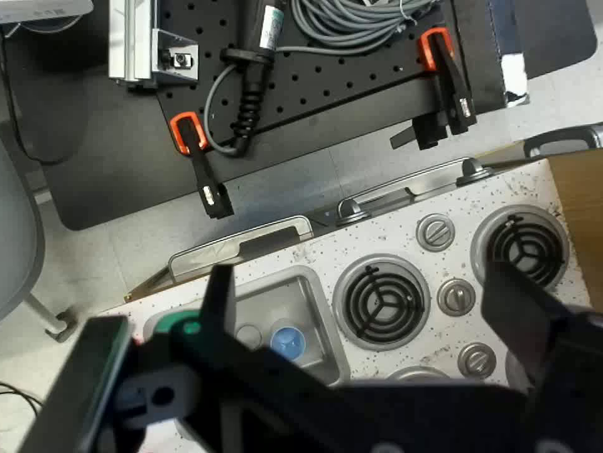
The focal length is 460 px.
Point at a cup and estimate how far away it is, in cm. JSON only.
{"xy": [287, 342], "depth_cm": 69.6}
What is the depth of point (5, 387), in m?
1.216
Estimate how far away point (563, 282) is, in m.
0.627
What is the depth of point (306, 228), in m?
0.724
